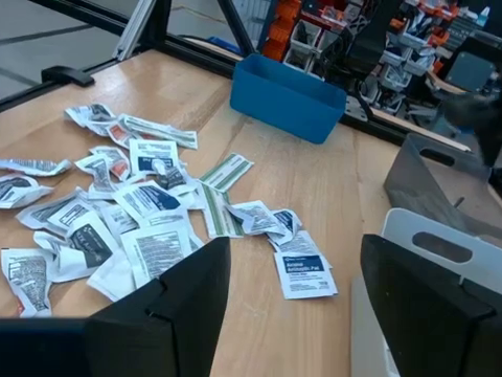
Query: Hey, is the blue bin at x=279, y=95 at most 700 mm away from the gripper's fingertips if you measure in a straight line? Reply YES or NO.
Result: YES
Query: Toward which side edge of the image should the white packet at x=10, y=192 be moved to line up with the gripper?
Result: right
Query: If the blue bin at x=279, y=95 is your reference, is the white packet up or down in this image?
Result: down
Query: If the robot picked up the white packet and carried it to the blue bin at x=279, y=95, would that object end up farther from the camera or closer to it than where it started?
Result: farther
